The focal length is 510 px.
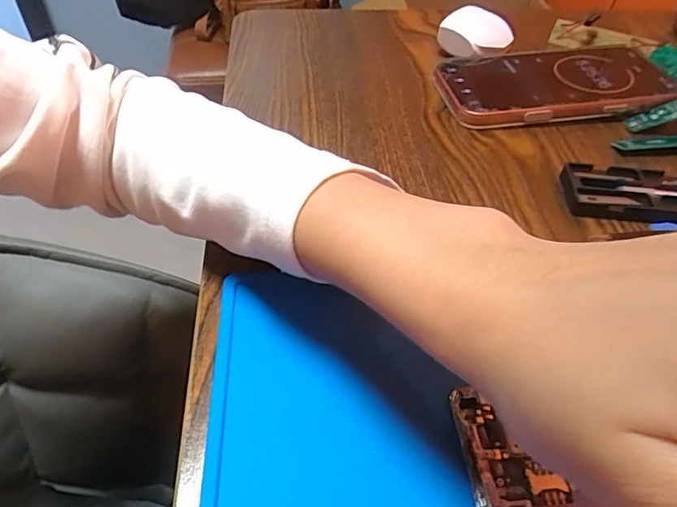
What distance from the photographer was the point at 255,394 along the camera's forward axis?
203 millimetres

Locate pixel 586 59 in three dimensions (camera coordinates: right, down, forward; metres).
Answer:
(0.190, -0.148, 0.391)

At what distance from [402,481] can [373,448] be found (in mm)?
15

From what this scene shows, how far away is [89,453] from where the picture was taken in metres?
0.433

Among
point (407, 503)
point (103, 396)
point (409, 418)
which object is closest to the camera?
point (407, 503)

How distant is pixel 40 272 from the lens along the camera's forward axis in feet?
1.339

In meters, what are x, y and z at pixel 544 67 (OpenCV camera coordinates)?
(0.157, -0.142, 0.389)

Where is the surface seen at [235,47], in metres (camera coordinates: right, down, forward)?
(-0.084, -0.170, 0.424)

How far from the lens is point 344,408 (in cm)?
19.9

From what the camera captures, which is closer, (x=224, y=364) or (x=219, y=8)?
(x=224, y=364)

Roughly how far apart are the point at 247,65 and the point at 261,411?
29.8cm

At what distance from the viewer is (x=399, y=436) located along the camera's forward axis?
19.3 cm

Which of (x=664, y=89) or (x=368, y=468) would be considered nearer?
(x=368, y=468)

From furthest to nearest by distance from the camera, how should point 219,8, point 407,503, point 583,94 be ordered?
point 219,8, point 583,94, point 407,503

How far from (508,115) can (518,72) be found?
0.206 ft

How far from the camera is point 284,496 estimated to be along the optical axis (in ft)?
0.574

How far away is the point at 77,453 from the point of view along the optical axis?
16.99 inches

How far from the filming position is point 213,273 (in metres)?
0.248

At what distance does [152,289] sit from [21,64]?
23.4cm

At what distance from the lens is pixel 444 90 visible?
37.6 cm

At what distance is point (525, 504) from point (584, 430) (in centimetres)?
9.5

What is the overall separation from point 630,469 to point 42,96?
24.8 cm

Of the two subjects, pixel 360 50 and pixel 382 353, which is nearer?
pixel 382 353
